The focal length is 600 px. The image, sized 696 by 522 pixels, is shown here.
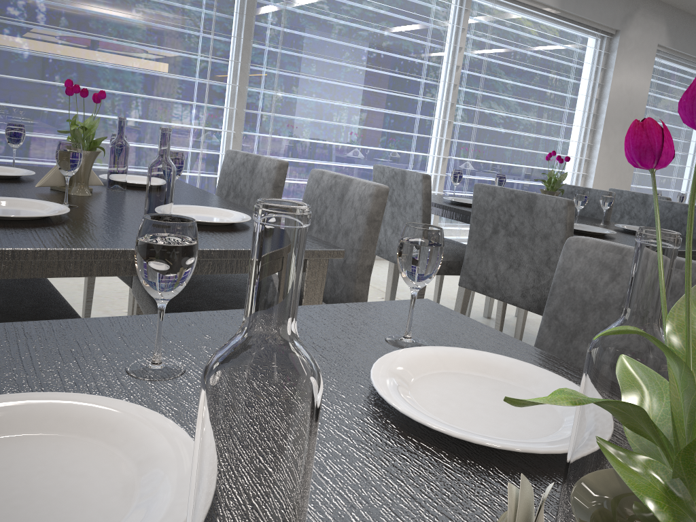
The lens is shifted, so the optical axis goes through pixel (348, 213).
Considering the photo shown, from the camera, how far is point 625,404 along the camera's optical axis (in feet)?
0.69

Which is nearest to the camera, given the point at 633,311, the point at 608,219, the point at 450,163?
the point at 633,311

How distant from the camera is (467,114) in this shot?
4845 mm

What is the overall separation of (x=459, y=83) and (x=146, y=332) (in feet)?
14.1

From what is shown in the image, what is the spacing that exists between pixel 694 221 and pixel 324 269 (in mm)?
1983

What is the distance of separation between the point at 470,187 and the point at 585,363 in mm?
4737

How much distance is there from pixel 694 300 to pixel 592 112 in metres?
5.88

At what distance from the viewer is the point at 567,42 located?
5.34m

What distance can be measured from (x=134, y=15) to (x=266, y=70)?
0.88m

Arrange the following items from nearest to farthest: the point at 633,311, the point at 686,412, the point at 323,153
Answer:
the point at 686,412 < the point at 633,311 < the point at 323,153

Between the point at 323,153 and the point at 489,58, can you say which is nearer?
the point at 323,153

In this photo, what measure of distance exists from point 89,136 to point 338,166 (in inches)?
112

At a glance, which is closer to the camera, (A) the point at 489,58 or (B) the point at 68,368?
(B) the point at 68,368

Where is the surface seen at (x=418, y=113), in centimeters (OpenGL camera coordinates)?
(54, 76, -457)

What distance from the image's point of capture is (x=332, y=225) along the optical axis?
4.97 ft

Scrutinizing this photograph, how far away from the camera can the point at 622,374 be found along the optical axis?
26 centimetres

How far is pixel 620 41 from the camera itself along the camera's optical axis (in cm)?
549

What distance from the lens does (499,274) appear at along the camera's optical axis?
6.64ft

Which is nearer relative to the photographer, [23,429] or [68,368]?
[23,429]

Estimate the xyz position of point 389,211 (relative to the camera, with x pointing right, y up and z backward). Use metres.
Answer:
(0.17, 0.01, -2.45)

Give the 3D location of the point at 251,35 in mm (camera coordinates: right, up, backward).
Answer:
(-586, 1085, -3663)

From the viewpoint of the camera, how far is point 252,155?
79.5 inches

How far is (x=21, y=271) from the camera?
37.2 inches
